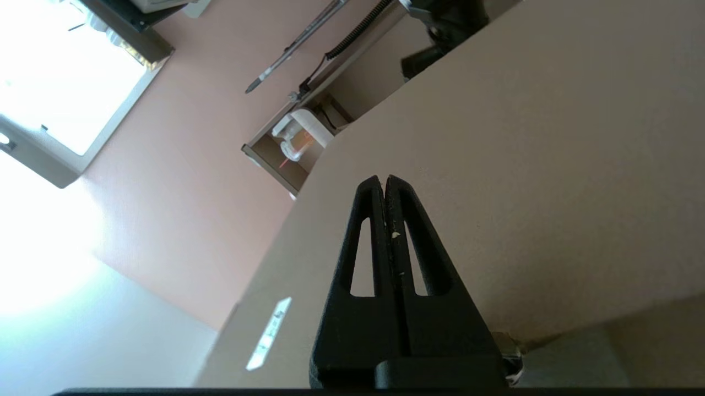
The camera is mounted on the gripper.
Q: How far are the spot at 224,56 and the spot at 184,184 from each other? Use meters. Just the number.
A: 0.65
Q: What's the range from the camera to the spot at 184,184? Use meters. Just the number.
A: 1.68
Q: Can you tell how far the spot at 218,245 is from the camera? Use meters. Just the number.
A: 1.83
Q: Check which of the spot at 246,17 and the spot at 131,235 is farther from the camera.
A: spot at 131,235
